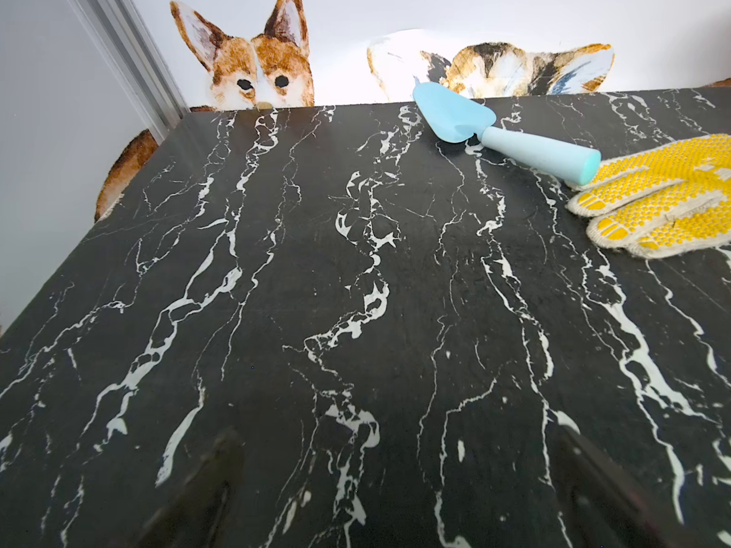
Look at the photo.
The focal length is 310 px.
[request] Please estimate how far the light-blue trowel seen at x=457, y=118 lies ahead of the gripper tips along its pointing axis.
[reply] ~27.6 centimeters
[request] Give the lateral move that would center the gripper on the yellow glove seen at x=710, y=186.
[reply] right by 22.3 centimeters
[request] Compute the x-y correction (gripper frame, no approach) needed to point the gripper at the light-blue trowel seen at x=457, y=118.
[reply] right by 5.8 centimeters and up by 7.0 centimeters
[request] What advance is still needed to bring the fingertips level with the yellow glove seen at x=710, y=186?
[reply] ~16.1 centimeters
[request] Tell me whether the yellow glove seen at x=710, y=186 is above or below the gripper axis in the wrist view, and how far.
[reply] up by 3.4 centimeters
